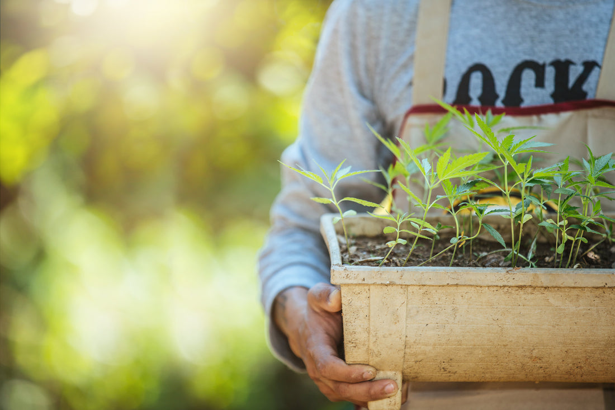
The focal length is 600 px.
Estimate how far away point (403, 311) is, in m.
0.628
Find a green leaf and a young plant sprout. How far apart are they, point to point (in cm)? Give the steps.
Green leaf: pixel (462, 165), depth ≈ 59.7 cm
Young plant sprout: pixel (331, 190), depth ≈ 63.8 cm
Difference in the image plane ≈ 13.0 cm
Depth difference = 63.8 - 59.7 = 4.1 cm
Straight-line distance = sqrt(difference in the image plane^2 + depth difference^2) = sqrt(13.0^2 + 4.1^2) = 13.6 cm
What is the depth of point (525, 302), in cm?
62.5
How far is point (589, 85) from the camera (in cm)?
87.4
